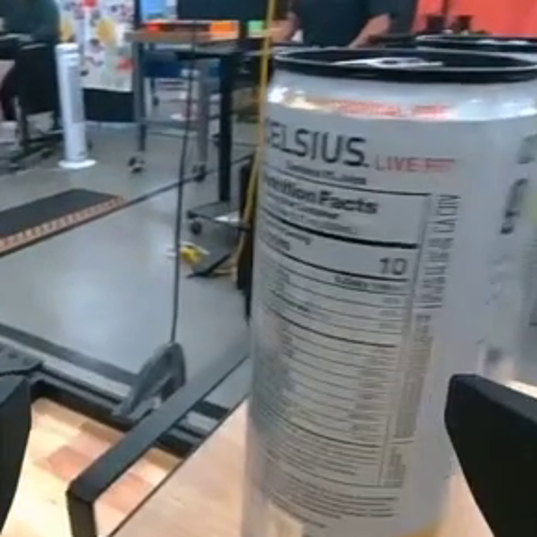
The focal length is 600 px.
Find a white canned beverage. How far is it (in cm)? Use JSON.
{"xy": [402, 134], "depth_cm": 10.8}
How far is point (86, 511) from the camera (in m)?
0.182
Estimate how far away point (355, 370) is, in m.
0.129
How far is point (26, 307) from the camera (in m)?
2.504
